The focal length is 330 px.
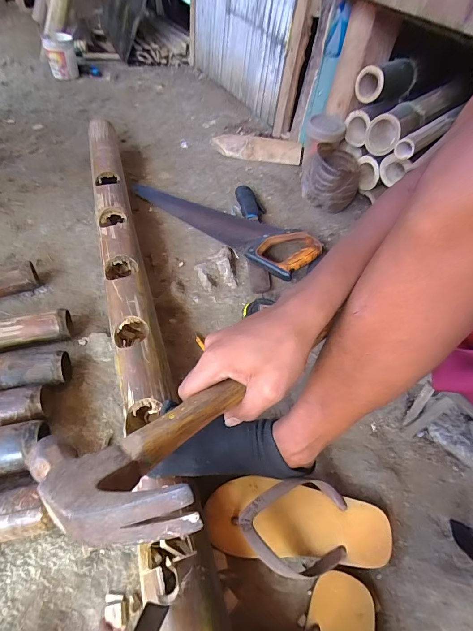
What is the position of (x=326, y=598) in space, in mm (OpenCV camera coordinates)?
(111, 348, 413)

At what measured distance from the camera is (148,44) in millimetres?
1630

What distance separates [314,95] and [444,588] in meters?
1.200

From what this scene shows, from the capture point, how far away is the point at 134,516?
177mm

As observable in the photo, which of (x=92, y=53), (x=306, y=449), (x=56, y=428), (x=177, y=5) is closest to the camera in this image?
(x=306, y=449)

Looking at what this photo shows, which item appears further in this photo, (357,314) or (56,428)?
(56,428)

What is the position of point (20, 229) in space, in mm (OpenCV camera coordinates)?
(-499, -198, 774)

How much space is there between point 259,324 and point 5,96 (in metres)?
1.562

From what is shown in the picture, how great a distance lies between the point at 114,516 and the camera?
17.6 centimetres

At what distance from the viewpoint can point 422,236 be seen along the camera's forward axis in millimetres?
212

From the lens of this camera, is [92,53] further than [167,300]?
Yes

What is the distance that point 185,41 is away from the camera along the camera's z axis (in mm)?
1739

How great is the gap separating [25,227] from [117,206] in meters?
0.245

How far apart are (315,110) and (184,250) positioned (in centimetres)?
70.2

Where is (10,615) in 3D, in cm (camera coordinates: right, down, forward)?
(-24.3, 32.3, 36.1)

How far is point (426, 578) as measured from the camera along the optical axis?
42.8 centimetres

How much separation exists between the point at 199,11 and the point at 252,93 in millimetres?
574

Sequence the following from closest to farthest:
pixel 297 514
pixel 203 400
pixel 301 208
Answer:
pixel 203 400 < pixel 297 514 < pixel 301 208

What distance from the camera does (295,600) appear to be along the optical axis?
412 mm

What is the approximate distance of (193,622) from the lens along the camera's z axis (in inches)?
12.59

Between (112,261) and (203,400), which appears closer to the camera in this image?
(203,400)

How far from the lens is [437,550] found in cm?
45.0

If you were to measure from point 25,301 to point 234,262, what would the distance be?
43.2 cm
